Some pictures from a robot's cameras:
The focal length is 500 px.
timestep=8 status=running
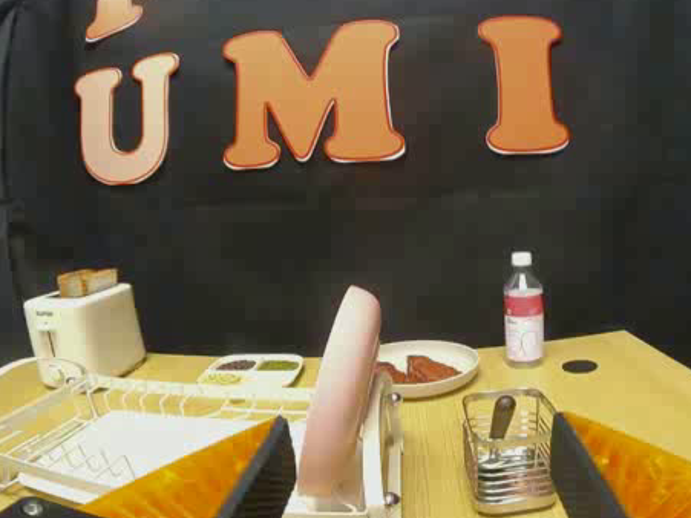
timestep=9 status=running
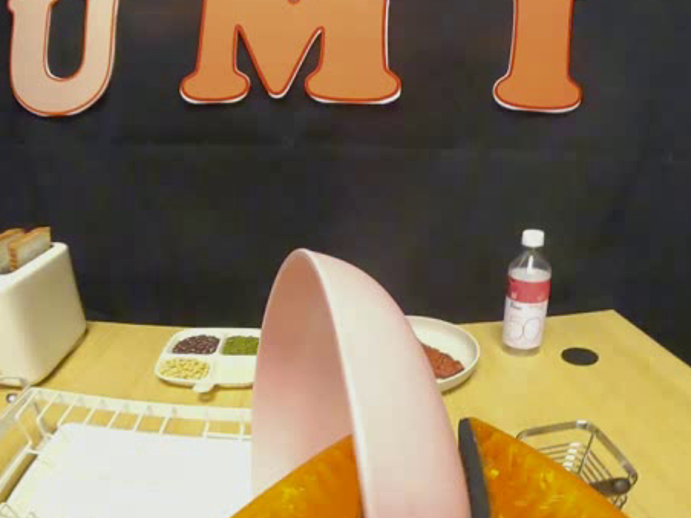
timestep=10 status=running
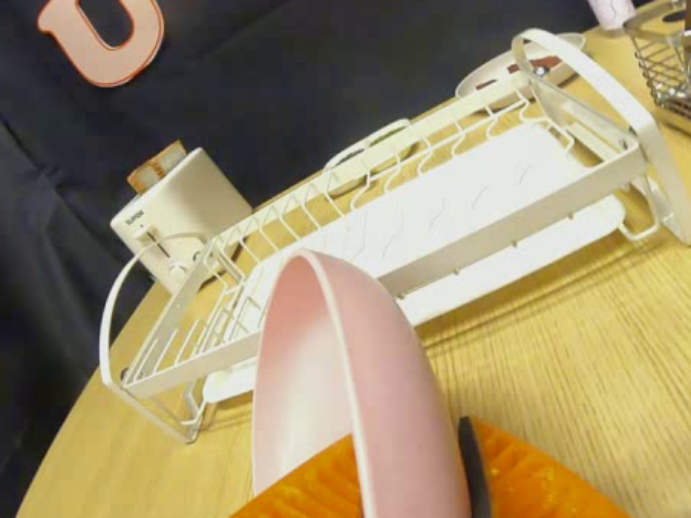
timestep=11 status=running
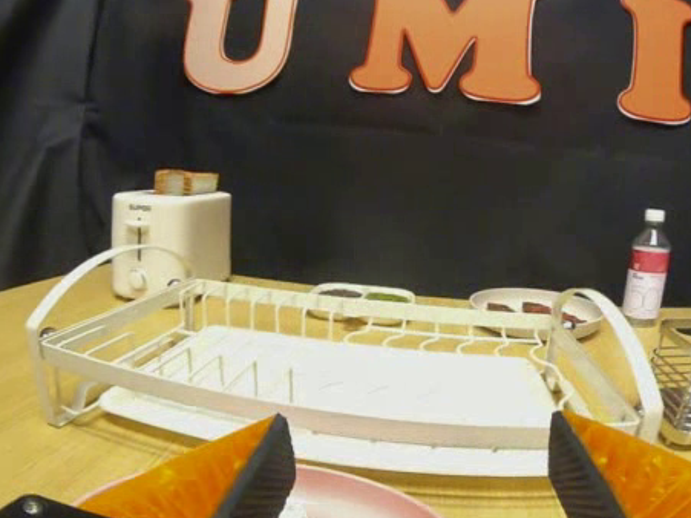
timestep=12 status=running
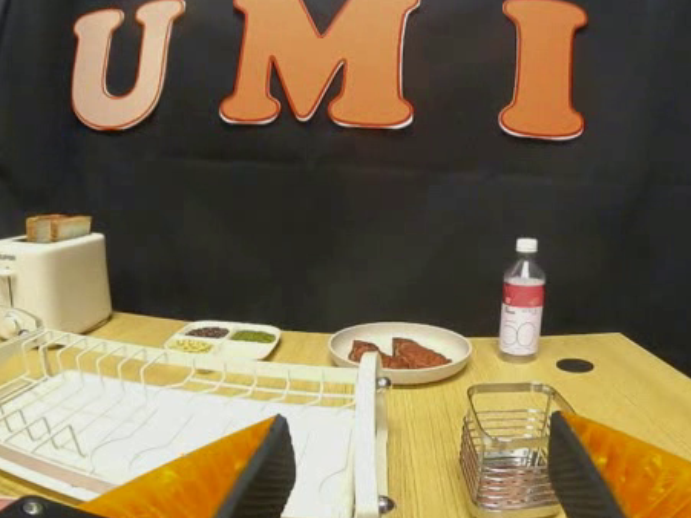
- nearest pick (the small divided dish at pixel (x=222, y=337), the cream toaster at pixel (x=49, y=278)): The cream toaster
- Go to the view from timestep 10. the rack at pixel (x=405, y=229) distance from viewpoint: 42.4 cm
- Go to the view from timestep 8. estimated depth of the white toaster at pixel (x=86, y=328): 67.2 cm
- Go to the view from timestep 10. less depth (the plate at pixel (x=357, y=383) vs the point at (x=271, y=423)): The plate at pixel (x=357, y=383)
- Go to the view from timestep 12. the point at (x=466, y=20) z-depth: 77.9 cm
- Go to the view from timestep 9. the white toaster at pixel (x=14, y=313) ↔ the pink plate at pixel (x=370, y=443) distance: 57.8 cm
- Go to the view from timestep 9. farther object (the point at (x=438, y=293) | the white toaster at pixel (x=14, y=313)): The point at (x=438, y=293)
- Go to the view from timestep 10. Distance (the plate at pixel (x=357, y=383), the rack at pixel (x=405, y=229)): 32.5 cm
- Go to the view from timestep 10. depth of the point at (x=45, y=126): 94.7 cm
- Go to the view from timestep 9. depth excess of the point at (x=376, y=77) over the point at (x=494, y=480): 61.7 cm
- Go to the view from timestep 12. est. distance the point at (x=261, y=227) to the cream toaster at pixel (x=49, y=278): 39.1 cm
